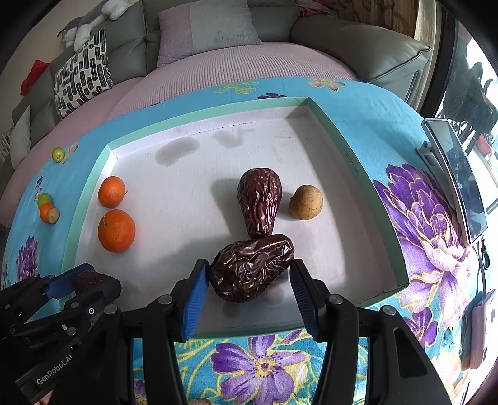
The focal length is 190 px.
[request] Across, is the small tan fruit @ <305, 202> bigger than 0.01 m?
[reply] Yes.
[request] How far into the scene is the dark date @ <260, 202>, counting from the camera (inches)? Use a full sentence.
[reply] The camera is separated from the dark date @ <260, 202> by 5.3 in.
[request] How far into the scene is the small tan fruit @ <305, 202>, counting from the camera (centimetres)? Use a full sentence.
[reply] Along the camera's viewing axis, the small tan fruit @ <305, 202> is 13.3 cm out.
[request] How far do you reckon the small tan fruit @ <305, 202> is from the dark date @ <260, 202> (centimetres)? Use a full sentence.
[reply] The real-world distance between the small tan fruit @ <305, 202> and the dark date @ <260, 202> is approximately 3.2 cm.
